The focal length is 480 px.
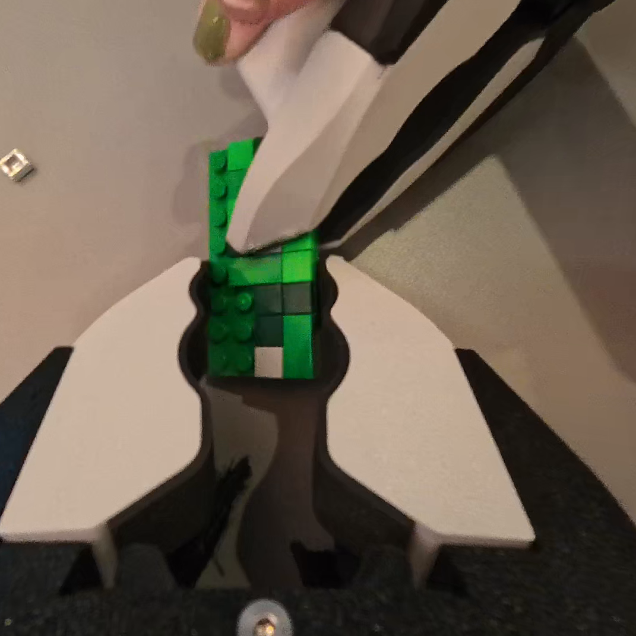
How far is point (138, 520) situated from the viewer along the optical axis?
64 mm

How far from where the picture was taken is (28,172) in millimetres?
144

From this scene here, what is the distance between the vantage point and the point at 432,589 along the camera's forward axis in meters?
0.070

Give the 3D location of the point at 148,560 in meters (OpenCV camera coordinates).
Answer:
(-0.021, 0.029, 0.058)

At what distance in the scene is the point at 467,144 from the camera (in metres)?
0.164

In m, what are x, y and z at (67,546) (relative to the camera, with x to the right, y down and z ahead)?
(-0.032, 0.029, 0.059)

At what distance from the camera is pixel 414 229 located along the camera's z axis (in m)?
0.155

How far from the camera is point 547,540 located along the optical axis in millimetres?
67

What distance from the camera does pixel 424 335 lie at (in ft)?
0.332

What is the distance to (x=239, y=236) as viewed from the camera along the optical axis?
0.384 ft

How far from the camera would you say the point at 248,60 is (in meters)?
0.106

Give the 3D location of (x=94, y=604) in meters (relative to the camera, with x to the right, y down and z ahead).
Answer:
(-0.024, 0.031, 0.050)
